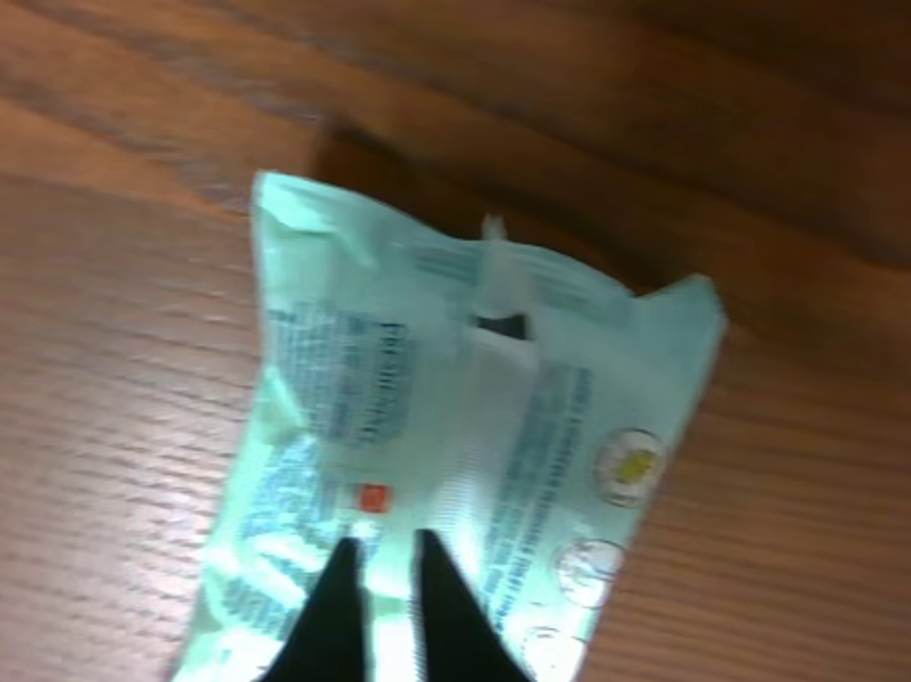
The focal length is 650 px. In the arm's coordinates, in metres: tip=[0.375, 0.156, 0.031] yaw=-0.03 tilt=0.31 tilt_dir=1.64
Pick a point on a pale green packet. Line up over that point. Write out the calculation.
Pale green packet: at (434, 424)
Spot straight below the gripper: (378, 527)
Error right in the image: about 0.009 m
Error up in the image: about 0.019 m
Image right, in the arm's axes = (cos(yaw), sin(yaw)) = (cos(-0.03), sin(-0.03)) = (1.000, -0.030)
Image up, in the arm's axes = (-sin(yaw), cos(yaw)) = (0.030, 1.000)
Move = error right * image right + error up * image up = 0.009 * (1.000, -0.030) + 0.019 * (0.030, 1.000) = (0.010, 0.019) m
New position = tip + move = (0.375, 0.156) + (0.010, 0.019) = (0.385, 0.175) m
Distance to move = sqrt(0.010^2 + 0.019^2) = 0.021 m
Lined up before the move (within 0.02 m)? 0.021 >= 0.02, so no
